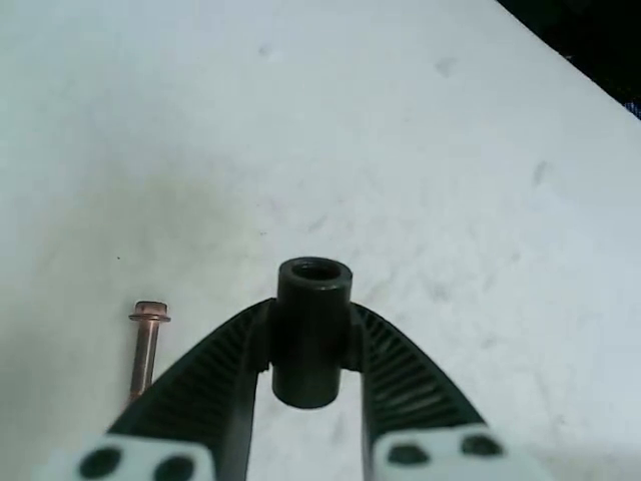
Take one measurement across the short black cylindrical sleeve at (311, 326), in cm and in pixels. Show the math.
Actual size ≈ 4.4 cm
Edge pixels: (311, 257), (311, 408)
Size in pixels = 408 − 257 = 151 px
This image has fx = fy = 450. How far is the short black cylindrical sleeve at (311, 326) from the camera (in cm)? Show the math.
Depth = focal length × actual size ÷ size in pixels = 450 × 4.4 ÷ 151 = 13.1 cm
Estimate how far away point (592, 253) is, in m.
0.325
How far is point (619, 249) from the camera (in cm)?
33.2
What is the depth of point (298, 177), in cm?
29.0
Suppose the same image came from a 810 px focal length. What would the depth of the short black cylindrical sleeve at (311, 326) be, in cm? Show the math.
Depth = focal length × actual size ÷ size in pixels = 810 × 4.4 ÷ 151 = 23.6 cm
